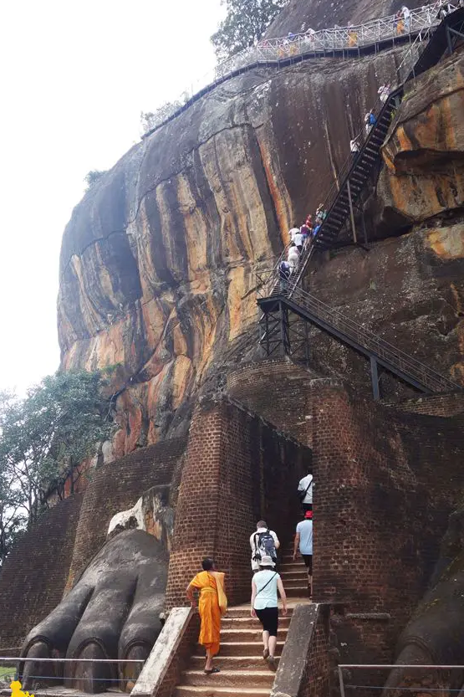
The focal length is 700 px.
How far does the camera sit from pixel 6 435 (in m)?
25.7

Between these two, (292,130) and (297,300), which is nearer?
(297,300)

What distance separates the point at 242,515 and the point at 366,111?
1694cm

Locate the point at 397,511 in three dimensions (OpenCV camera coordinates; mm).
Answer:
(2169, 2136, 9207)

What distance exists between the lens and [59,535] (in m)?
19.0

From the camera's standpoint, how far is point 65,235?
3514cm

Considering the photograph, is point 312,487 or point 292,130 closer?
point 312,487

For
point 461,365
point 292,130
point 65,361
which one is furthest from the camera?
point 65,361

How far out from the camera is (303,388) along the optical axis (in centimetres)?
1575

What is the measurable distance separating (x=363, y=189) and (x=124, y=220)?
13.4m

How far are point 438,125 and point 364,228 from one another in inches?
161

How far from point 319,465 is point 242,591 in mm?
2149

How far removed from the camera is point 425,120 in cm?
1845

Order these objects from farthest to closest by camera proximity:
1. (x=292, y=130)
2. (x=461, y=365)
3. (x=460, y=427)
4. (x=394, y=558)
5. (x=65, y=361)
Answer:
(x=65, y=361) → (x=292, y=130) → (x=461, y=365) → (x=460, y=427) → (x=394, y=558)

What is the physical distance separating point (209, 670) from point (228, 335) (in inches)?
700

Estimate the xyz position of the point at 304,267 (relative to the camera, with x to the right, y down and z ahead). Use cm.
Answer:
(214, -239, 2079)

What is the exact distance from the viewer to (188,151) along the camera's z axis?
27.3m

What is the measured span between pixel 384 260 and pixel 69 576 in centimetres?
1233

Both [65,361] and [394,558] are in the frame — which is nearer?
[394,558]

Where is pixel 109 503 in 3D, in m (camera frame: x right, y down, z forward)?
(-2.77, 3.51, 15.97)

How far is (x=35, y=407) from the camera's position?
26365 mm

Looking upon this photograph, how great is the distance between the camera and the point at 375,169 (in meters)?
21.4

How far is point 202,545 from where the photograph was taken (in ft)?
31.0
